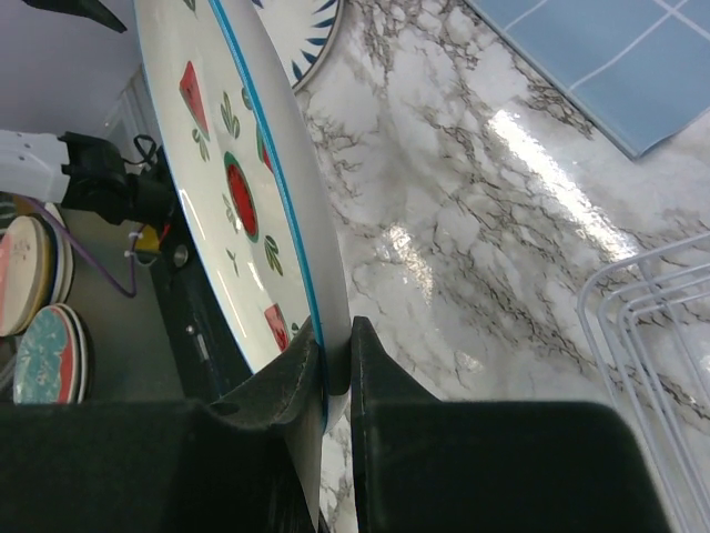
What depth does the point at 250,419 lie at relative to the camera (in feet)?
0.226

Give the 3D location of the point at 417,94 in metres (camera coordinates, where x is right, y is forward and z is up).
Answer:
(0.056, 0.410, 0.164)

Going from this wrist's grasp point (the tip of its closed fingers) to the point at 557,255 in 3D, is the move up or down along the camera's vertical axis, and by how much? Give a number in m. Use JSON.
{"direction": "up", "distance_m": 0.029}

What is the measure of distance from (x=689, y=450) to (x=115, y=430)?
33.6cm

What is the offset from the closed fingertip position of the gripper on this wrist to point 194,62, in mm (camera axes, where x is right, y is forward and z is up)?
(-65, 40, 110)

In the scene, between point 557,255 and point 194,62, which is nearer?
point 194,62

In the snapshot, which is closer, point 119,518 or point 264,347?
point 119,518

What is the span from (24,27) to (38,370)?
0.528 meters

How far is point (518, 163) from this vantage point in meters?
0.348

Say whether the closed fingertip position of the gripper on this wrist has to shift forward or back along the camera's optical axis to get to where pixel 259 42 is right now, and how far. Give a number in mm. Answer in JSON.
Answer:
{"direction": "back", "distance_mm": 47}

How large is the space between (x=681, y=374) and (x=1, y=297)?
3.266 feet

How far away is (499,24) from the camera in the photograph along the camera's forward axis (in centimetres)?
36.6

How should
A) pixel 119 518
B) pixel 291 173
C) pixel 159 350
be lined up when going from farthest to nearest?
1. pixel 159 350
2. pixel 291 173
3. pixel 119 518

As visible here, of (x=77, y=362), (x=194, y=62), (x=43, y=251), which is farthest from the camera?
(x=43, y=251)

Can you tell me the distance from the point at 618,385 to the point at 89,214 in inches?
32.46

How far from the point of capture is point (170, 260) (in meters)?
0.597

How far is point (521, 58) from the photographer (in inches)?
14.08

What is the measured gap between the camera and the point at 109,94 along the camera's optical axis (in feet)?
2.468

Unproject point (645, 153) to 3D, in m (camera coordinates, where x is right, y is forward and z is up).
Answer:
(0.198, 0.297, 0.079)

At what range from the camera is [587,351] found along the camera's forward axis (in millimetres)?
303

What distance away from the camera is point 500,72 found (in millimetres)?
366

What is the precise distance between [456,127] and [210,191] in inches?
9.18

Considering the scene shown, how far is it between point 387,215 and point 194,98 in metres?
0.231

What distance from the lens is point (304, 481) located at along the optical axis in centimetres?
9.0

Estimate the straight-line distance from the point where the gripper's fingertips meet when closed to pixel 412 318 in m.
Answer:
0.242

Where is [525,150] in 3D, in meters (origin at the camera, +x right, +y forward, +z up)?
(0.133, 0.346, 0.094)

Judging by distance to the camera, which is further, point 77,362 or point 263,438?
point 77,362
